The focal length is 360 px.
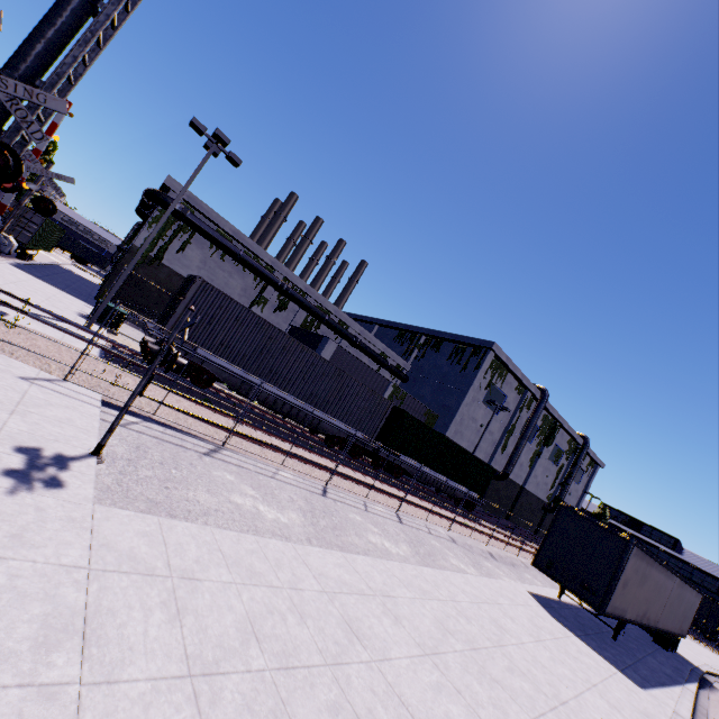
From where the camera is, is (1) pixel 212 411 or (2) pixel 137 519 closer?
(2) pixel 137 519

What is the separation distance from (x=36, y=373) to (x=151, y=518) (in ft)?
16.7

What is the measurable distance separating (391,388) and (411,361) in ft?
41.1

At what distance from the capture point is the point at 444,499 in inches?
1133

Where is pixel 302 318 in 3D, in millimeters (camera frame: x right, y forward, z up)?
(-5637, 35719, 4074)

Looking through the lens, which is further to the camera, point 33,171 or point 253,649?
point 33,171

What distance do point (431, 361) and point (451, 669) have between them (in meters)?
38.3

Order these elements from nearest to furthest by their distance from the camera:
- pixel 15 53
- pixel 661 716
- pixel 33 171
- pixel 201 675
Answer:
1. pixel 201 675
2. pixel 15 53
3. pixel 661 716
4. pixel 33 171

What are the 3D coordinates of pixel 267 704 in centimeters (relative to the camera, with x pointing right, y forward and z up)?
(-85, 333, -320)

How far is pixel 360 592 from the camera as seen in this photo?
636cm

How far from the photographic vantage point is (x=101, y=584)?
140 inches

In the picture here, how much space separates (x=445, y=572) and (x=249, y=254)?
1156 inches

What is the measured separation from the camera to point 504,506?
154 ft

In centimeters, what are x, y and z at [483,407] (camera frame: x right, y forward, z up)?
(1369, 3966, -527)

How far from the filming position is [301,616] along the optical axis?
483 centimetres

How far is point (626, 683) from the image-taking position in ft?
32.4

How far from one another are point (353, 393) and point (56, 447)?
1453 cm

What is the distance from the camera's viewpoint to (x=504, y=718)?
17.0 ft

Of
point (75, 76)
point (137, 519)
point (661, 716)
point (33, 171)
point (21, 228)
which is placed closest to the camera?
point (137, 519)

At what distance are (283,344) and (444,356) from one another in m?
28.7

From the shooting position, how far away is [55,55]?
6543 mm

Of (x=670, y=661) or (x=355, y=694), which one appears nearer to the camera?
(x=355, y=694)

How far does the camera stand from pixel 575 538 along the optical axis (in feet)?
45.4
